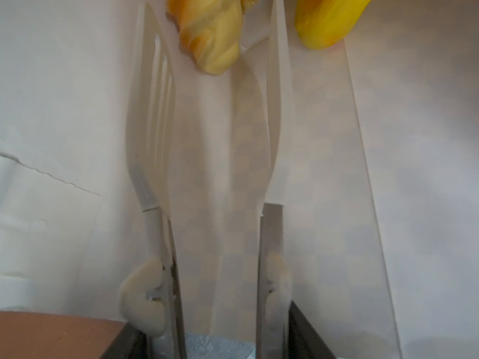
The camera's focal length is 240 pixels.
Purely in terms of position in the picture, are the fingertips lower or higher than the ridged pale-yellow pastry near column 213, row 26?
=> lower
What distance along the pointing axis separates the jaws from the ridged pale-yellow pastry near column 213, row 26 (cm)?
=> 9.6
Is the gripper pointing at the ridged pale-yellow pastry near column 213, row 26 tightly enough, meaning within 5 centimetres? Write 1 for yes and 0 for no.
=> 0
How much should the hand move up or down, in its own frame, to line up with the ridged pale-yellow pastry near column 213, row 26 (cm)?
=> up 9.8
